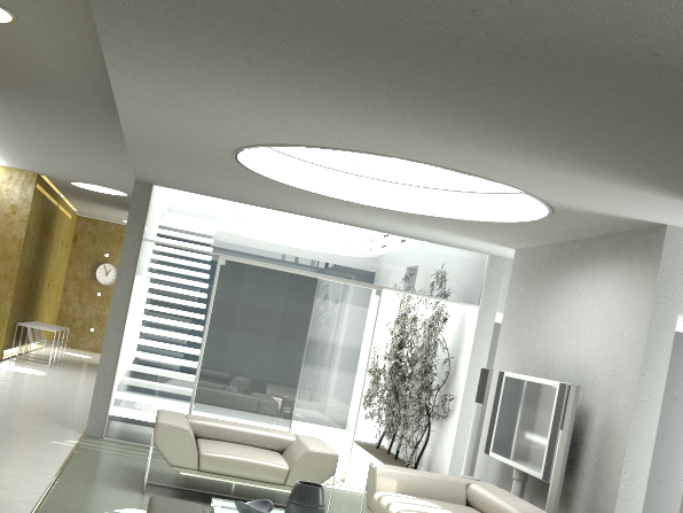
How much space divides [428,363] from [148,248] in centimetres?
405

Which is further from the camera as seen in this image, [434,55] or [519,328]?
[519,328]

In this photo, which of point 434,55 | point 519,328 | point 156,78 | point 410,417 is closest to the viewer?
point 434,55

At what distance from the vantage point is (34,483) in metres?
7.34

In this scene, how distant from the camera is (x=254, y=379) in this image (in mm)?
10664

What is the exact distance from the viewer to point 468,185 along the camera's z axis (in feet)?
28.9

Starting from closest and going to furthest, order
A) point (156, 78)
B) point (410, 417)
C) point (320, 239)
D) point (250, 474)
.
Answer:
point (156, 78)
point (250, 474)
point (320, 239)
point (410, 417)

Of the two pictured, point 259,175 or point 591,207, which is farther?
point 259,175

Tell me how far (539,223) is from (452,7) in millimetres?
4851

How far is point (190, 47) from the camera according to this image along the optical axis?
192 inches

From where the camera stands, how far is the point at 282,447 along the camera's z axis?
8.70 m

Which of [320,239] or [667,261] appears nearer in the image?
[667,261]

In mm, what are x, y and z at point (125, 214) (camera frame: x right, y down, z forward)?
(-4765, -934, 22306)

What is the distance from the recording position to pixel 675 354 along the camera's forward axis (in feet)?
24.4

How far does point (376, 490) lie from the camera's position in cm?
759

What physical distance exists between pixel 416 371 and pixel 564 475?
428 cm

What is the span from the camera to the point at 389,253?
11.0 metres

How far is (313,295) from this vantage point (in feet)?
35.5

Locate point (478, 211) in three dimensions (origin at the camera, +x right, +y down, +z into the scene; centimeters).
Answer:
(117, -38, 879)

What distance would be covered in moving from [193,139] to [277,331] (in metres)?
3.69

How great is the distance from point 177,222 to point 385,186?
8.62 ft

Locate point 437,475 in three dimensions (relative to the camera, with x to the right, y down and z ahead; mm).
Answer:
(741, 1697, 7839)

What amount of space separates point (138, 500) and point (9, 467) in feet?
3.70
